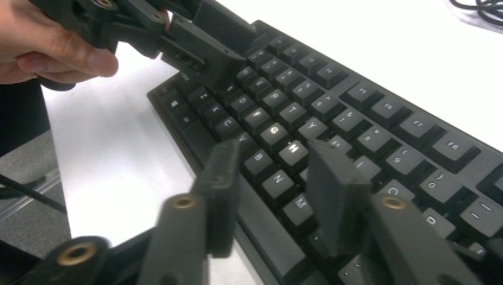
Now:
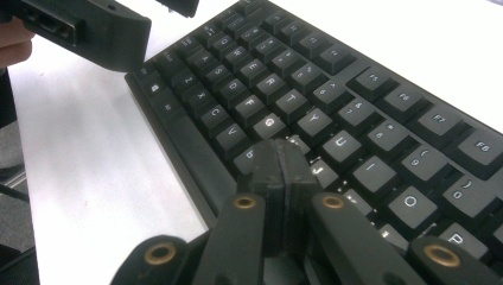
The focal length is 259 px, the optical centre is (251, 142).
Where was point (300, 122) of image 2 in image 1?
[300, 130]
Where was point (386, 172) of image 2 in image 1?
[373, 169]
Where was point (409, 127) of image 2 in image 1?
[393, 131]
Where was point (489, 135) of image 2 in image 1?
[458, 136]
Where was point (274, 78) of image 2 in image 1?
[278, 93]
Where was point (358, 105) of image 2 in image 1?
[350, 114]
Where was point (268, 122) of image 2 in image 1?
[273, 130]
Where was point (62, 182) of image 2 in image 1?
[93, 186]
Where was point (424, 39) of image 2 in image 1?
[409, 57]
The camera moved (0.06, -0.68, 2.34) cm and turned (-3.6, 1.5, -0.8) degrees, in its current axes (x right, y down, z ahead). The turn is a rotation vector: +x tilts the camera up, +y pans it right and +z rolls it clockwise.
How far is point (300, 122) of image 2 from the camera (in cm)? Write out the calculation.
Same point in image 1: (300, 130)
Lens distortion: small
Without the rotation = (300, 130) rotated by (3.6, -1.5, 0.8) degrees = (294, 114)
Shift in y = 114 − 122 = -8 px, too small to triangulate
Depth by eye ≈ 13.4 cm
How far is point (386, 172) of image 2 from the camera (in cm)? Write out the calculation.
Same point in image 1: (373, 169)
Lens distortion: small
Without the rotation = (373, 169) rotated by (3.6, -1.5, 0.8) degrees = (364, 154)
Shift in x = 364 − 386 = -22 px
Pixels from centre = 364 − 251 = 113 px
Depth = (focal length × move right − pixels from centre × move ahead) / shift = (259 × 0.06 − 113 × 2.34) / (-22) = (15.54 − 264.42) / (-22) = -248.88 / (-22) = 11.3 cm
